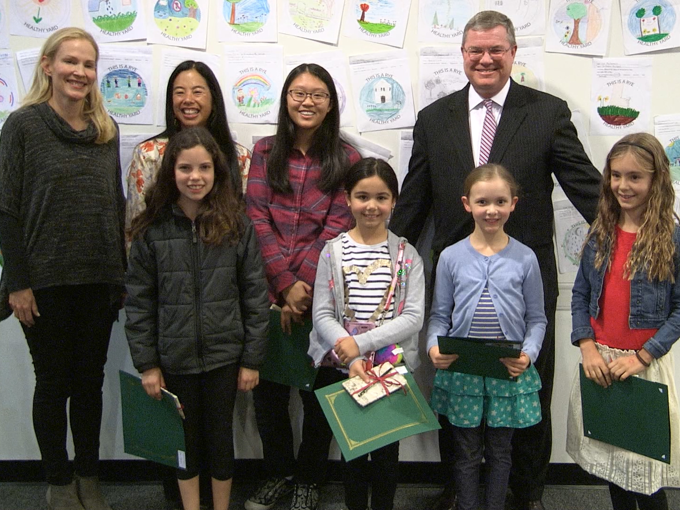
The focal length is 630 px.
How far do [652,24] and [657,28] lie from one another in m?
0.02

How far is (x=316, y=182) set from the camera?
2224mm

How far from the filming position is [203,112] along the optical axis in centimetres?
230

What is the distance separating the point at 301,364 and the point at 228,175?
688 millimetres

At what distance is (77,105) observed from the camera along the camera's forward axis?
219cm

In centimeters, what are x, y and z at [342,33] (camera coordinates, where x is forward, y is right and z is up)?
(242, 1, 85)

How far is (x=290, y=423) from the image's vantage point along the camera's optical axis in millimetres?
2445

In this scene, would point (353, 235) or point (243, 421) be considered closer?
point (353, 235)

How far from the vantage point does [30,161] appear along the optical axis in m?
2.11

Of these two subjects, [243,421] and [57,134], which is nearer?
[57,134]

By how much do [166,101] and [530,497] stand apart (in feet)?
6.47

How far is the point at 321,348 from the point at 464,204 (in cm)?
66

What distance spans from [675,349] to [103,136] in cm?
228

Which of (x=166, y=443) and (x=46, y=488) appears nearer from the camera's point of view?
(x=166, y=443)

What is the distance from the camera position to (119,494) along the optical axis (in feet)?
8.52

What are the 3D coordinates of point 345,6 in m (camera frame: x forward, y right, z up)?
(2.40, 0.02, 0.94)

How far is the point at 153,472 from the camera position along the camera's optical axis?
2676 mm

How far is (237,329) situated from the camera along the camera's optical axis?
2.04m

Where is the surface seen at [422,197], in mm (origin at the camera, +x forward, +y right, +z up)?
(2302, 304, 212)

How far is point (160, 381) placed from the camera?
80.6 inches

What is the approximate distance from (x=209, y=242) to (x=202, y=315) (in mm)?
233
